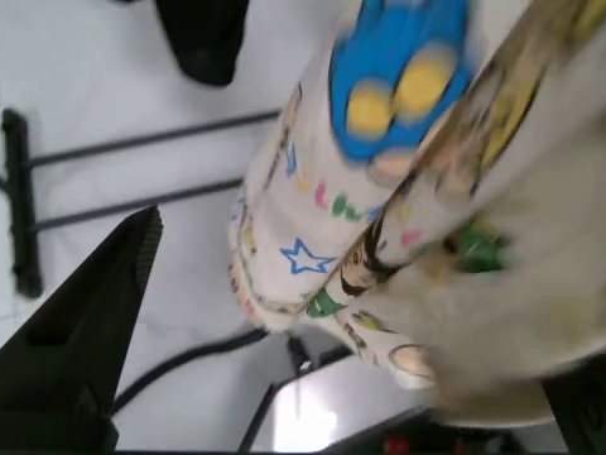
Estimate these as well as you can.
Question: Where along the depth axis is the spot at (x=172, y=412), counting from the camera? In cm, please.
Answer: about 72.1 cm

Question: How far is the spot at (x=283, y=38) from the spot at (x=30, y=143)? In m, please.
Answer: about 0.618 m

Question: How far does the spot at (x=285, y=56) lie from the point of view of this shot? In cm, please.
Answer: about 98.1 cm

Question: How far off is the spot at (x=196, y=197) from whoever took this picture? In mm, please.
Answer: about 845 mm

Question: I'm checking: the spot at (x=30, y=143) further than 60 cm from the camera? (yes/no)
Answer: yes

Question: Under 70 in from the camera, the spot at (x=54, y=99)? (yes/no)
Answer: yes

